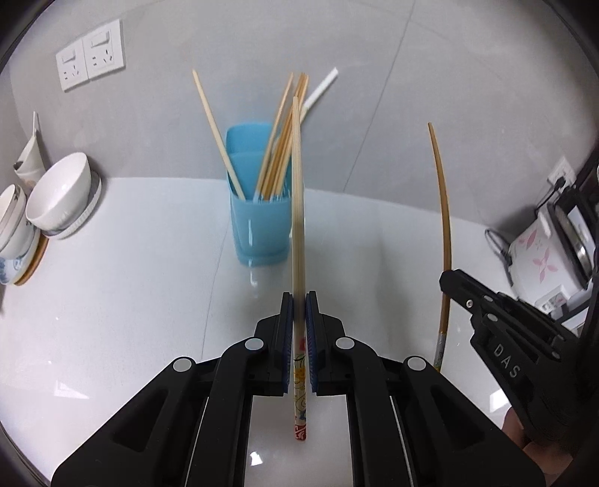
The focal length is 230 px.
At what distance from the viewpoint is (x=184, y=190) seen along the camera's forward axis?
40.9cm

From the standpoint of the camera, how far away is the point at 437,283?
37.4 cm

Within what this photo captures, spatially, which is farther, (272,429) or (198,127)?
(198,127)

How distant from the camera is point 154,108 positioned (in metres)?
0.266

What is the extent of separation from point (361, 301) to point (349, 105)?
294 mm

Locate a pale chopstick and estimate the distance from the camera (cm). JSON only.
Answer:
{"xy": [297, 210], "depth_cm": 14.7}

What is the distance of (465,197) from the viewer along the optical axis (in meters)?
0.417

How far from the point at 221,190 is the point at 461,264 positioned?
526 mm

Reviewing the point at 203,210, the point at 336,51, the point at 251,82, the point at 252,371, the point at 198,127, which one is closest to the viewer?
the point at 252,371

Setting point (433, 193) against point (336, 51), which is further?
point (433, 193)

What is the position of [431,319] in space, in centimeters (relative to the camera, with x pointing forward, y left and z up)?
(33.1, -23.0, -12.5)

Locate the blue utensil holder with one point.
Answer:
(260,228)

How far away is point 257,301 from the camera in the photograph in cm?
31.4

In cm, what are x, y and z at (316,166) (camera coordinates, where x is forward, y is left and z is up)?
(38.3, -3.5, 13.9)

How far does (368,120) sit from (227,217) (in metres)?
0.283

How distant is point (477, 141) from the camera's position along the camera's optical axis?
29.7 centimetres

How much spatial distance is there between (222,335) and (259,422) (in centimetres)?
12.7

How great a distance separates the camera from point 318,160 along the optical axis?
372 millimetres

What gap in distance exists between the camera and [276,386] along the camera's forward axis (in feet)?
0.210
